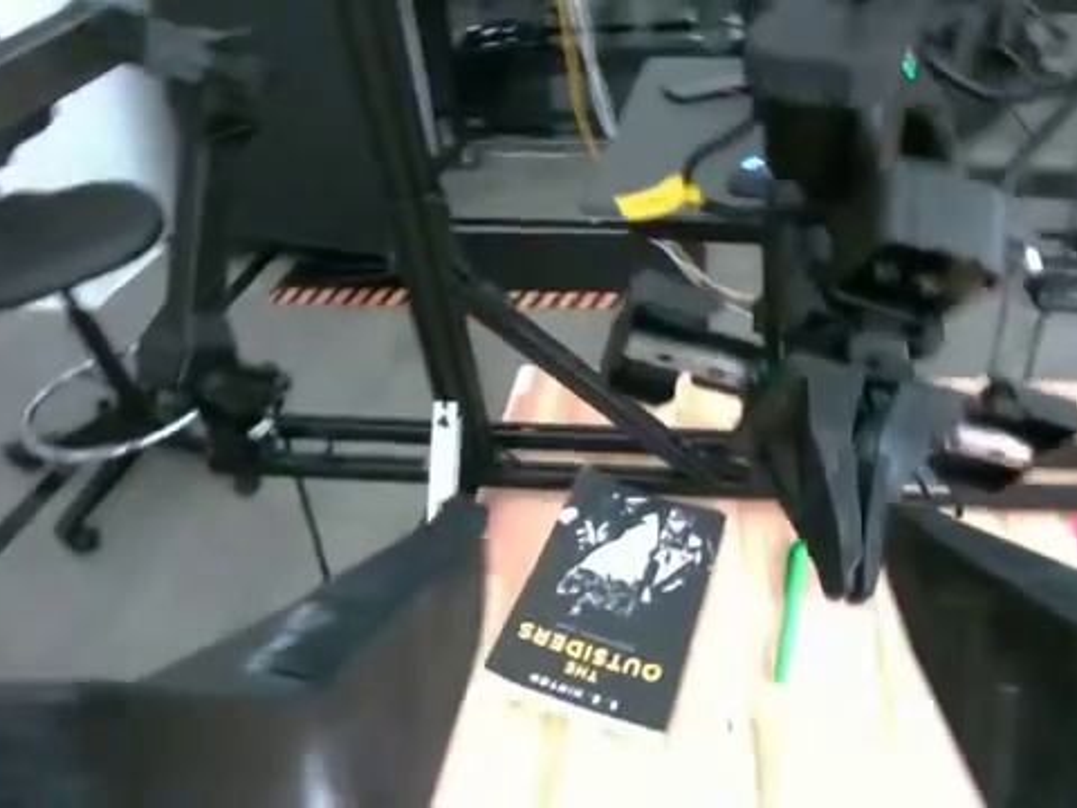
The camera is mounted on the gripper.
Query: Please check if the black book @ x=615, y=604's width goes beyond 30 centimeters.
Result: No
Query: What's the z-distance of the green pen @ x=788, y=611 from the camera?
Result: 58.0 centimeters
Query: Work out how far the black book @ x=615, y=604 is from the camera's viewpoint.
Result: 57.7 centimeters
